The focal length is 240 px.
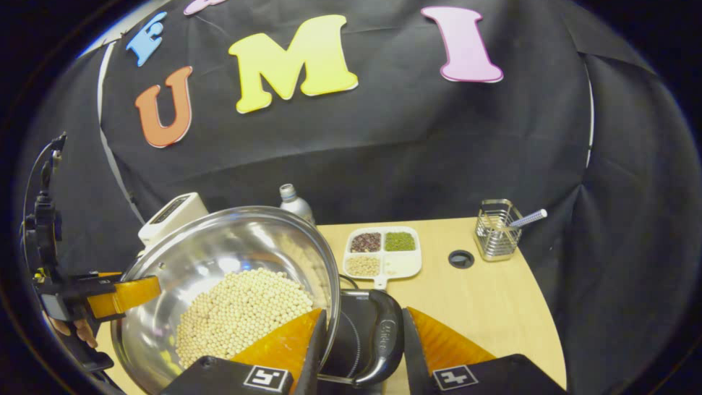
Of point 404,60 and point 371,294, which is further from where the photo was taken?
point 404,60

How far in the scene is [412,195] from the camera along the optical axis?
0.659m

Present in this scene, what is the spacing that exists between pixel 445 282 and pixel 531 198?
490 millimetres

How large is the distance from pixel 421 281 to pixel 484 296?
4.76 inches

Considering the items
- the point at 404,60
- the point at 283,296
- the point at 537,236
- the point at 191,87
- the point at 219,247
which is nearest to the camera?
the point at 283,296

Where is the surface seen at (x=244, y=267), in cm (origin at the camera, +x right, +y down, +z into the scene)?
(-12.6, 8.9, 23.9)

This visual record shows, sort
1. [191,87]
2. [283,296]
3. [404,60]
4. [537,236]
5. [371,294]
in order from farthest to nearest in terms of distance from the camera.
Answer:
1. [537,236]
2. [191,87]
3. [404,60]
4. [283,296]
5. [371,294]

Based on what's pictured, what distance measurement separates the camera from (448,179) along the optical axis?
2.015ft

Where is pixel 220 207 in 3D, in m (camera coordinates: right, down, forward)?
(-0.479, 0.031, 0.752)

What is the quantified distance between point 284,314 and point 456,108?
23.85 inches

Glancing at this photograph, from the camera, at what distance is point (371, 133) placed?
59.0cm

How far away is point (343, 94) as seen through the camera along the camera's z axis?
0.552 meters

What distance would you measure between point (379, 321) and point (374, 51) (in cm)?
63.2

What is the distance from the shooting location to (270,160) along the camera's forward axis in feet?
2.171

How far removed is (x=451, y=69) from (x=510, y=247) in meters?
0.490

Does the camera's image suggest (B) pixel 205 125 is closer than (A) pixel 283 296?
No

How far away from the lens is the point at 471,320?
0.276 metres

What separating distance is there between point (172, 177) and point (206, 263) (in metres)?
0.679

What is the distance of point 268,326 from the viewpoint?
16.9 cm

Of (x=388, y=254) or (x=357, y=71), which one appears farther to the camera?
(x=357, y=71)

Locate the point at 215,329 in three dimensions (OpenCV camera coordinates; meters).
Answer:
(-0.139, 0.143, 0.165)

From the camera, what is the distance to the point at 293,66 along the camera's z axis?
527mm

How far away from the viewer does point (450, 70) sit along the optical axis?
46.2 centimetres
